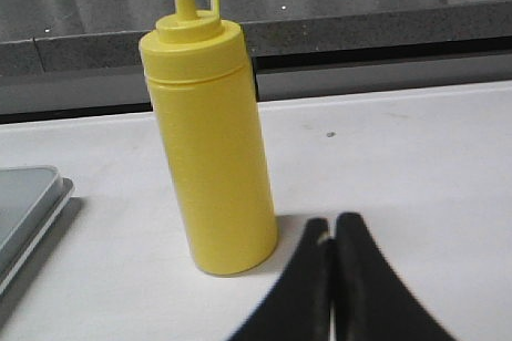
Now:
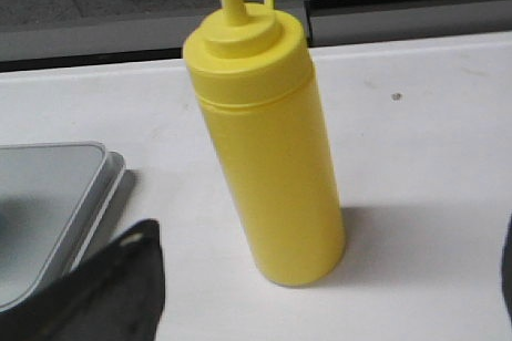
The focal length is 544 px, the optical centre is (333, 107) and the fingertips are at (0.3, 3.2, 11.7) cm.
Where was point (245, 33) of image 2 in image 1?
[193, 24]
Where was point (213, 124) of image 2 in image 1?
[160, 102]
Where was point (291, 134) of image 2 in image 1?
[228, 112]
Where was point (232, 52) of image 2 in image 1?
[181, 38]
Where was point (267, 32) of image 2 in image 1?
[211, 24]
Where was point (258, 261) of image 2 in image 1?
[194, 252]
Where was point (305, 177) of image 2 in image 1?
[239, 158]
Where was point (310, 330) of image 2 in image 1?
[241, 307]
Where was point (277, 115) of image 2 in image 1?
[216, 93]
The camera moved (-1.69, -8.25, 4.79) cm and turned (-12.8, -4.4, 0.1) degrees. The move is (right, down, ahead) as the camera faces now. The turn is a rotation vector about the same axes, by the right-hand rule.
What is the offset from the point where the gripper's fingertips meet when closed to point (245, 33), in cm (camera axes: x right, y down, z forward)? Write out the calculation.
Same point in image 1: (193, 24)
Lens distortion: small
Without the rotation = (193, 24) rotated by (12.8, 4.4, -0.1) degrees = (230, -104)
Disparity in y = -104 - 33 = -137 px
Pixels from centre = -104 - 107 = -211 px
Depth = (focal length * move down - pixels from centre * move ahead) / disparity = (544 * (-8.25) - (-211) * 4.79) / (-137) = (-4488 - (-1010.69)) / (-137) = -3477.31 / (-137) = 25.4 cm
Right of the camera = (x - centre x) * depth / focal length = (245 - 333) * 25.4 / 544 = -4.1 cm
Down from the camera = (y - centre y) * depth / focal length = (33 - 107) * 25.4 / 544 = -3.5 cm
From the fingertips = (right, down, depth) - fingertips = (-4.1, -3.5, 25.4) - (0.3, 3.2, 11.7) = (-4.4, -6.7, 13.7) cm
If I closed now, would that point be between the fingertips? no
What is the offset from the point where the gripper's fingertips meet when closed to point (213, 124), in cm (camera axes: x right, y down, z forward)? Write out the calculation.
Same point in image 1: (160, 102)
Lens distortion: small
Without the rotation = (160, 102) rotated by (12.8, 4.4, -0.1) degrees = (201, -20)
Disparity in y = -20 - 124 = -144 px
Pixels from centre = -20 - 107 = -127 px
Depth = (focal length * move down - pixels from centre * move ahead) / disparity = (544 * (-8.25) - (-127) * 4.79) / (-144) = (-4488 - (-608.33)) / (-144) = -3879.67 / (-144) = 26.9 cm
Right of the camera = (x - centre x) * depth / focal length = (213 - 333) * 26.9 / 544 = -5.9 cm
Down from the camera = (y - centre y) * depth / focal length = (124 - 107) * 26.9 / 544 = 0.8 cm
From the fingertips = (right, down, depth) - fingertips = (-5.9, 0.8, 26.9) - (0.3, 3.2, 11.7) = (-6.2, -2.4, 15.2) cm
If I closed now, would that point be between the fingertips? no
